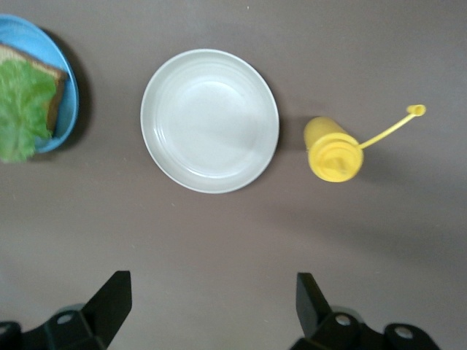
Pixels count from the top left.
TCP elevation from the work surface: 27.2 cm.
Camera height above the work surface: 40.4 cm.
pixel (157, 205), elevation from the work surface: 0.0 cm.
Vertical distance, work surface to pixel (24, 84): 3.6 cm.
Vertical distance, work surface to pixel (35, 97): 3.5 cm.
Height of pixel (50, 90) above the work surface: 2.5 cm.
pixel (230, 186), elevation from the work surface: 1.6 cm.
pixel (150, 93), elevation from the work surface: 1.9 cm.
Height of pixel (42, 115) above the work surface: 3.2 cm.
